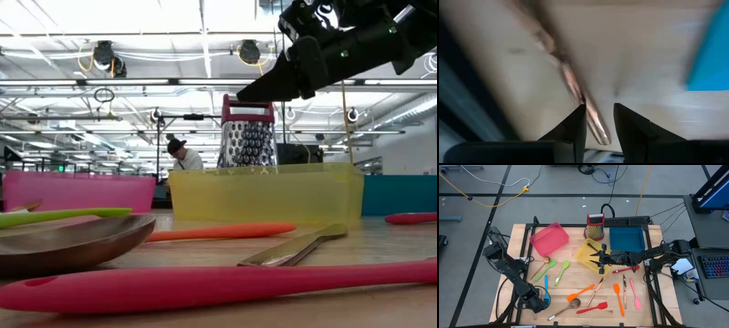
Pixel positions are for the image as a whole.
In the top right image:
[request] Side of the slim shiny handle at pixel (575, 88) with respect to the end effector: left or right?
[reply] Left.
